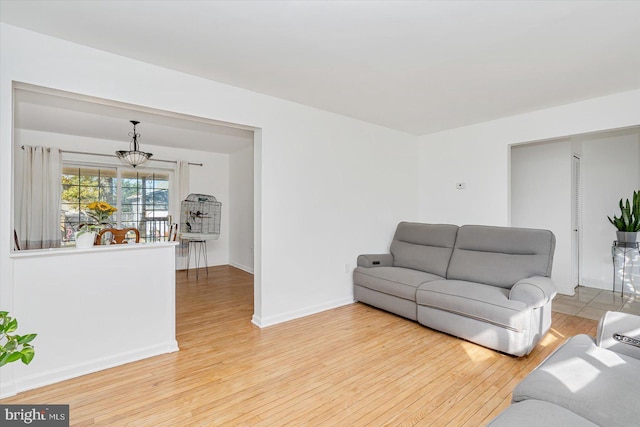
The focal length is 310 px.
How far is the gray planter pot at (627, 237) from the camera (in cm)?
411.7
